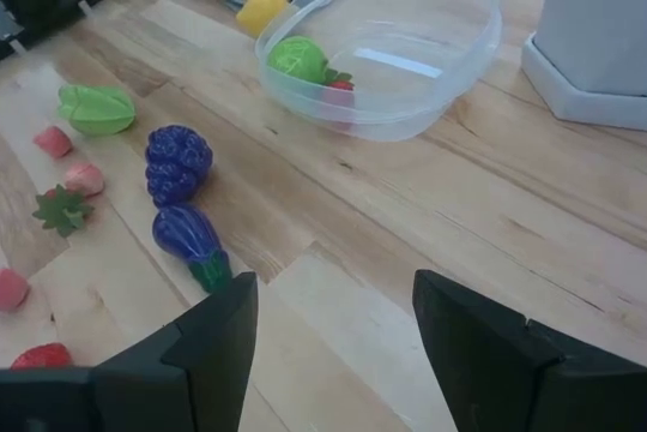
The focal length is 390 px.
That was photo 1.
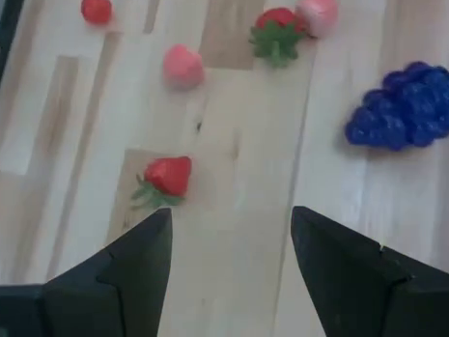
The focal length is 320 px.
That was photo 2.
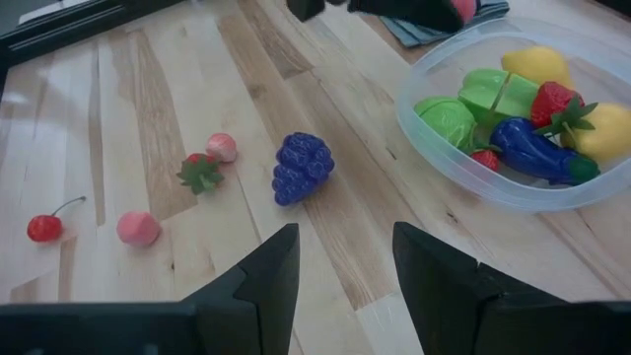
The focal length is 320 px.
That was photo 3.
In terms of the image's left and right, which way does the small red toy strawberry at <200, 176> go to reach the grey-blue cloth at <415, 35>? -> right
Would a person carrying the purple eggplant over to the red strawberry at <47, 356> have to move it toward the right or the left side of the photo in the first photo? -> left
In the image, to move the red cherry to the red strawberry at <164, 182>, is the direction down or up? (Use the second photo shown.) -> down
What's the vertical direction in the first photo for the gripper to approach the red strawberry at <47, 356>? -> down
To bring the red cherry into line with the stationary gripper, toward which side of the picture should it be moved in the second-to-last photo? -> right
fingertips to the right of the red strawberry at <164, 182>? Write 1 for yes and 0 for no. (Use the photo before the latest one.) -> 1
